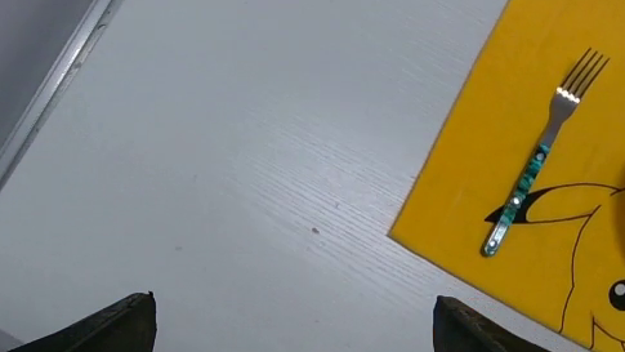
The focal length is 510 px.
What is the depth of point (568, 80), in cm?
47.5
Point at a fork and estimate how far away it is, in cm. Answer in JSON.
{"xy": [567, 97], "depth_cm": 47.4}
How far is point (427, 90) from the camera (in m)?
0.47
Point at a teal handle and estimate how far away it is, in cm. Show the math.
Position in the image: (541, 152)
Edges: (486, 256), (546, 143)
Apparent size = √((546 − 486)² + (256 − 143)²) = 128 px
Real size ≈ 12.0 cm
Depth = focal length × real size / apparent size = 510 × 12.0 / 128 = 47.8 cm
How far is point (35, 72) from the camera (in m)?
0.44
